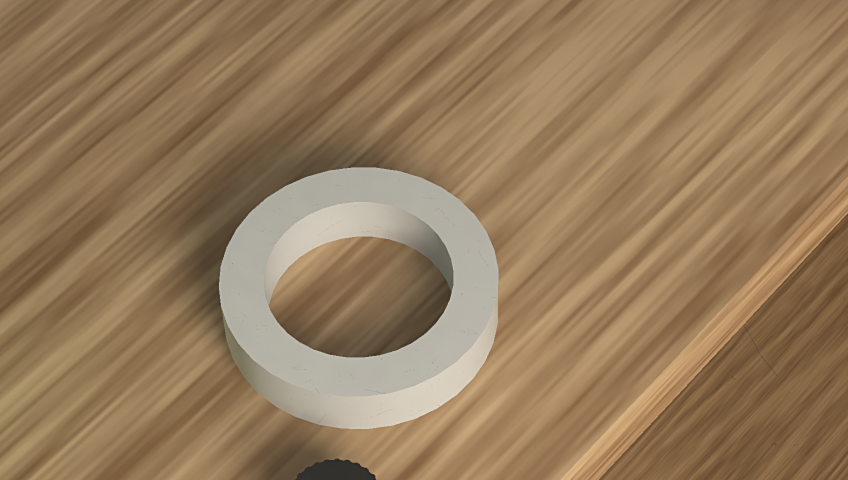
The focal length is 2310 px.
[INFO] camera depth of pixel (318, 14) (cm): 103.9
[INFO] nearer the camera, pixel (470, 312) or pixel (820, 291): pixel (470, 312)
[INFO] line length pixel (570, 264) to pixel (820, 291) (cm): 79.8
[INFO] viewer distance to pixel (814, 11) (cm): 103.4
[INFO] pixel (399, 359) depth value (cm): 90.1
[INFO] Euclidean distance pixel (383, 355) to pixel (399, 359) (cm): 0.7
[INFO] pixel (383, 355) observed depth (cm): 90.2
